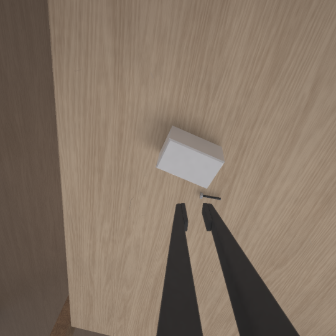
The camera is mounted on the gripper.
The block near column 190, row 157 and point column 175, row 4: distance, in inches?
4.7in
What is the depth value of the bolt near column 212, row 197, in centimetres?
26.7cm
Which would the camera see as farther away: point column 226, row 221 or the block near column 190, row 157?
Point column 226, row 221
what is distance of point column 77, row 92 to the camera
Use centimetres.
22.5cm
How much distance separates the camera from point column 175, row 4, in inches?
7.2in
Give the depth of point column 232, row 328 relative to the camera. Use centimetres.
40.7cm
